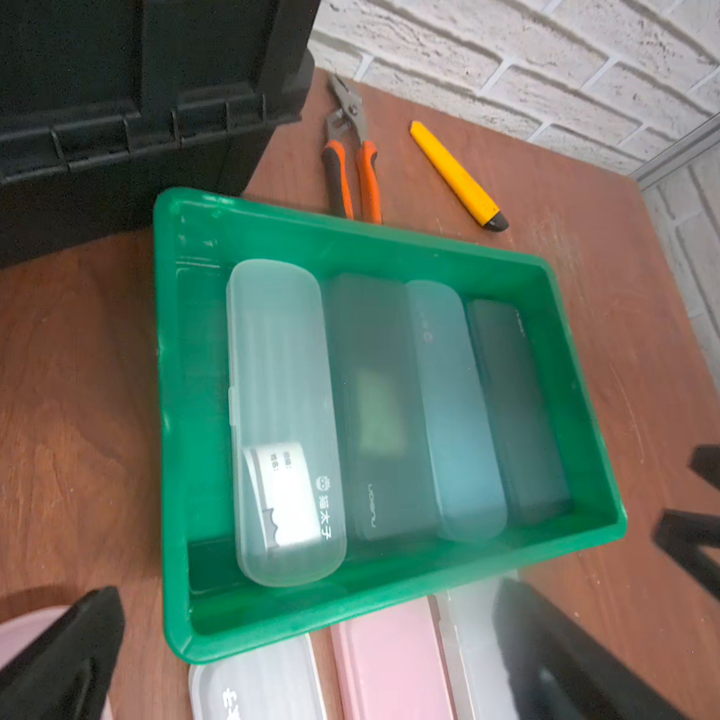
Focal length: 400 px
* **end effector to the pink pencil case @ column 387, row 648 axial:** 10 centimeters
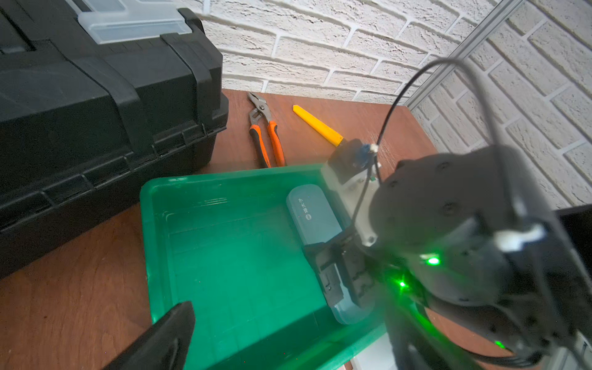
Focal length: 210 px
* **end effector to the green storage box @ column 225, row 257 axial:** 15 centimeters
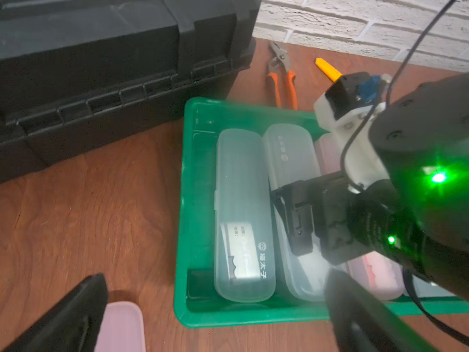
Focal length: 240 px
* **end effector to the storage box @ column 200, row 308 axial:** 8 centimeters
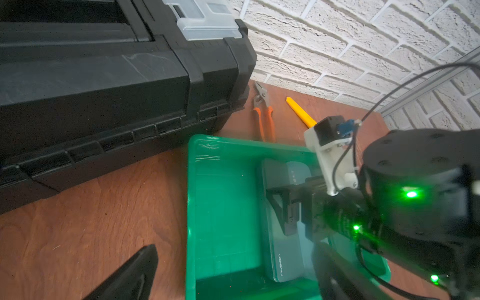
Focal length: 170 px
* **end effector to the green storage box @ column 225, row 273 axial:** 9 centimeters
